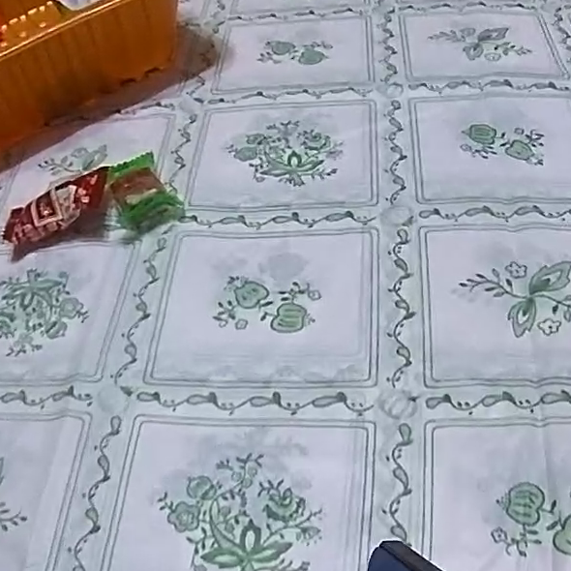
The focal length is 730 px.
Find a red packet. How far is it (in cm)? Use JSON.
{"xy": [65, 204], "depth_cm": 31.1}
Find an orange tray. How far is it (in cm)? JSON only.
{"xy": [54, 60], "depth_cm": 33.9}
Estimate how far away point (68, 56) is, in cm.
34.2
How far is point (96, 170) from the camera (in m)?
0.32
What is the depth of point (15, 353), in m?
0.29
